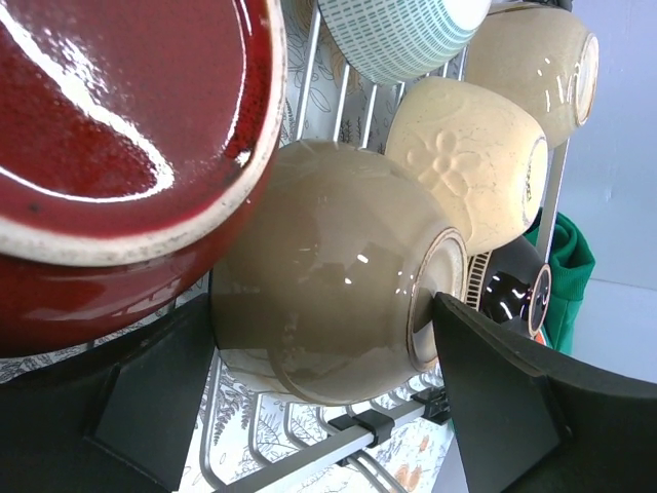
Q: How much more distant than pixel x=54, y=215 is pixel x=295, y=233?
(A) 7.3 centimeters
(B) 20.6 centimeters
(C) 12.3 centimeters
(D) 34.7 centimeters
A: (A)
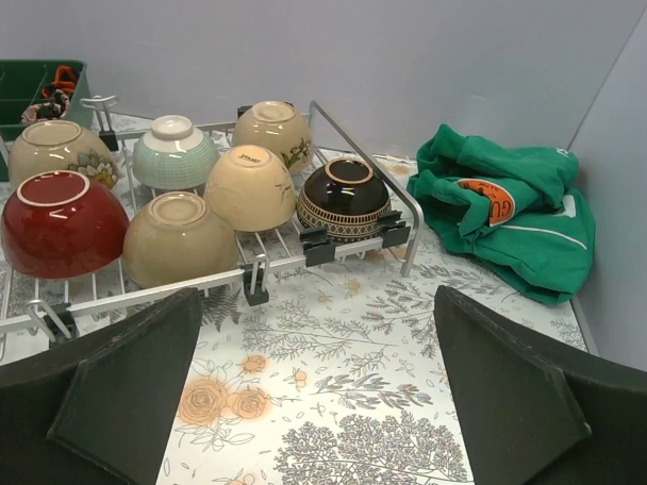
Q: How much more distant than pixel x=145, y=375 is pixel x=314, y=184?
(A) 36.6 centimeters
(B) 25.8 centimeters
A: (A)
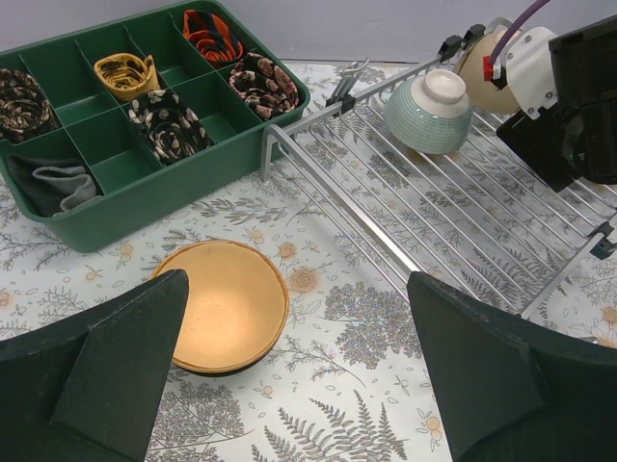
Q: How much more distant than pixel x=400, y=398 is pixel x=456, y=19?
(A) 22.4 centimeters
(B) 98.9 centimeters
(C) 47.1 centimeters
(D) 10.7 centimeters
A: (A)
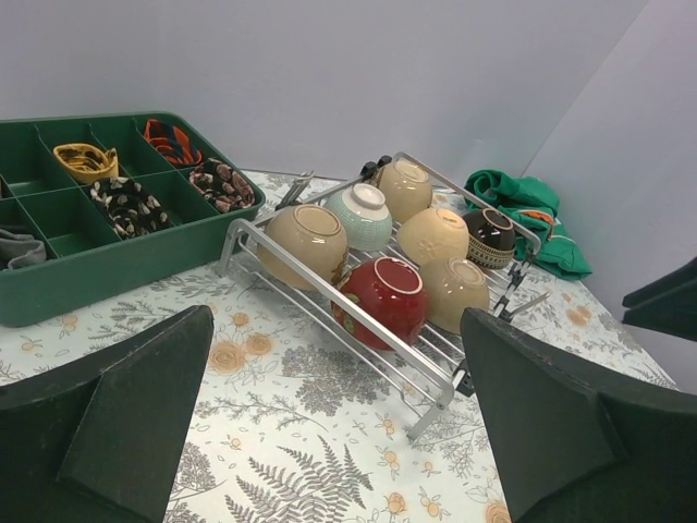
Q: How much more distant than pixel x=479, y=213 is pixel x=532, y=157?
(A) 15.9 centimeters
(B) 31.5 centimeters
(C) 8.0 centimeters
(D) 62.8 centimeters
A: (B)
